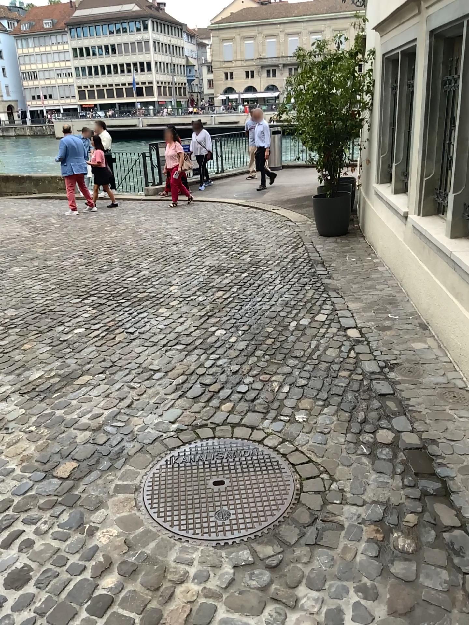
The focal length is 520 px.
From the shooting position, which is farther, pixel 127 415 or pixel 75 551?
pixel 127 415

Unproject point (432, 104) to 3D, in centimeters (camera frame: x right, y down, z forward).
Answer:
(161, -162, 419)

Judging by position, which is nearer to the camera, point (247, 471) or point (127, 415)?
point (247, 471)

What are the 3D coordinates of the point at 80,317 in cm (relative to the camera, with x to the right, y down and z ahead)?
(-133, 10, 452)

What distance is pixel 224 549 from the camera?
201cm

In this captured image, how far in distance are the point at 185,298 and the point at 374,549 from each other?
3.30 m

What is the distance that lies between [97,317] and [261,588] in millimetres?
3101

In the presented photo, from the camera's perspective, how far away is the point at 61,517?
219cm

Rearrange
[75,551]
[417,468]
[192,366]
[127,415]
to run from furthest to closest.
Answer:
1. [192,366]
2. [127,415]
3. [417,468]
4. [75,551]

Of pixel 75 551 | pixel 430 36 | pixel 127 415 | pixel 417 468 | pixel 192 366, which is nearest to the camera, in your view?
pixel 75 551

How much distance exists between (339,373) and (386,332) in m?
0.81

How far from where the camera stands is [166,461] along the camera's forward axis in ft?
8.40

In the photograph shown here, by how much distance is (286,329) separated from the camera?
4168mm

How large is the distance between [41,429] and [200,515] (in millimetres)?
1148

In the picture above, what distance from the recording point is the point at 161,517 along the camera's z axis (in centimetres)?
218

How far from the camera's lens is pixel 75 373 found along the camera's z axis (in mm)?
3506

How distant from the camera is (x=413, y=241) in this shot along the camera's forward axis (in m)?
4.43

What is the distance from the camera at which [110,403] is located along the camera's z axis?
3.12 metres

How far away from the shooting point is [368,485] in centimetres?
233

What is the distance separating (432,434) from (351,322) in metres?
1.63

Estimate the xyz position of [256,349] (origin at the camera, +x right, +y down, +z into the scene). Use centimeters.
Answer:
(17, 32, 383)

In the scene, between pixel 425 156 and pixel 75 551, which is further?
pixel 425 156

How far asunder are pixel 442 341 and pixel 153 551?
252 centimetres
